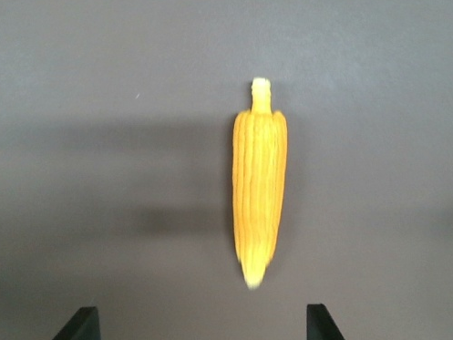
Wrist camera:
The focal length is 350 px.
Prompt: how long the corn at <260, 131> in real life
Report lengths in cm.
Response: 20 centimetres.

